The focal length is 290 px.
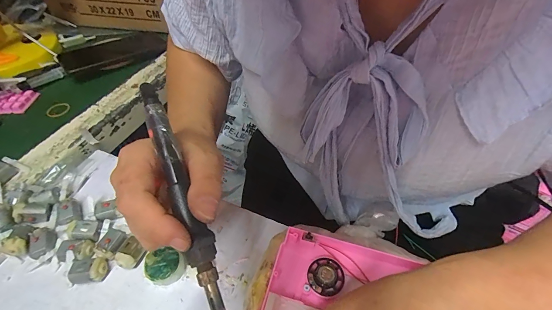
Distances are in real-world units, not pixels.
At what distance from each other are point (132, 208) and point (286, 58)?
0.15 metres

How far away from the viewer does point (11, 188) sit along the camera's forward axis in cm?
31.3

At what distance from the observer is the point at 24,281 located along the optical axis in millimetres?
264

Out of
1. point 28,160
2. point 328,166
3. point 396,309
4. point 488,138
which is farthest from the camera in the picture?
point 28,160

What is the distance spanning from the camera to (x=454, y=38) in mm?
172

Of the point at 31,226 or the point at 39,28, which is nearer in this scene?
the point at 31,226

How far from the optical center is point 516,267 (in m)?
0.17

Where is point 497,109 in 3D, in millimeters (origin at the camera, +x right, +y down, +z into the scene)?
(141, -29, 184)

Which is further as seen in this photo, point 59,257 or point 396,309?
point 59,257

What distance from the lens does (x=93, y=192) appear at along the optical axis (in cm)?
32.7

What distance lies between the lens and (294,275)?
23.4 cm

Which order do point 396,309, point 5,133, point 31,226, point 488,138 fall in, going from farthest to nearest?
point 5,133
point 31,226
point 488,138
point 396,309

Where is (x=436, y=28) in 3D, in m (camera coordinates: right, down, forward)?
(0.097, -0.077, 0.176)

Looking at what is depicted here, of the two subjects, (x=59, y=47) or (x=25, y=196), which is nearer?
(x=25, y=196)

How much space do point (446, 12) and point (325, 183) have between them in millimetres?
164

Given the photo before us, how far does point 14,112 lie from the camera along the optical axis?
42.2 centimetres

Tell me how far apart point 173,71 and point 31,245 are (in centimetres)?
23.5

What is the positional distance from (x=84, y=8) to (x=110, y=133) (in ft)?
1.12

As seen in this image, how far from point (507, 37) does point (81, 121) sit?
454 mm

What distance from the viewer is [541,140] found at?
0.668 ft

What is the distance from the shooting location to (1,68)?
18.30 inches

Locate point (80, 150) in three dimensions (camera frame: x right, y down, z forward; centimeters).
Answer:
(-24.7, -0.5, 36.4)

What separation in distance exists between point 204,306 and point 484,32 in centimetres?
28.2
